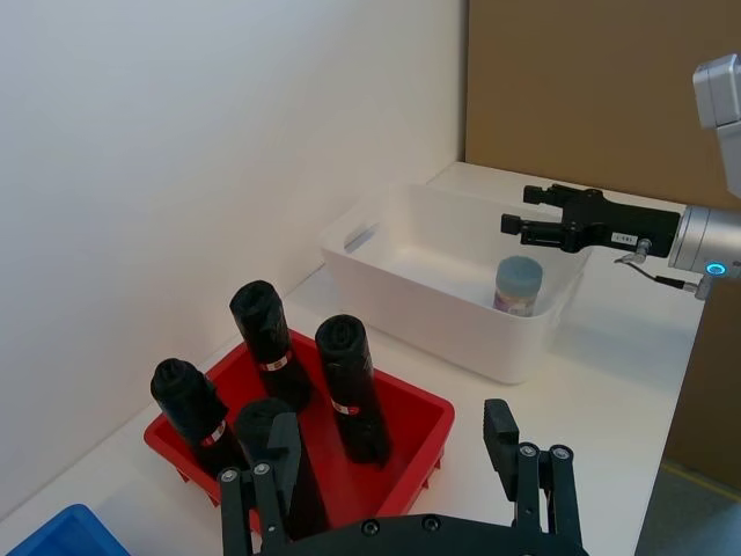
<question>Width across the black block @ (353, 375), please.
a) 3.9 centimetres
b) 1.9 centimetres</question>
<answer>a</answer>
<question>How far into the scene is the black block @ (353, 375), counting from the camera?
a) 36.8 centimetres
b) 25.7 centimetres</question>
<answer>a</answer>
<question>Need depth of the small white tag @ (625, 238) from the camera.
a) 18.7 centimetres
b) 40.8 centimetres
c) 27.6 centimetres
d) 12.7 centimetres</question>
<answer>b</answer>
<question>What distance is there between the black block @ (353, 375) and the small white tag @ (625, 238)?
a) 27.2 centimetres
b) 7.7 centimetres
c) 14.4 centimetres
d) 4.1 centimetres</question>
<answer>a</answer>
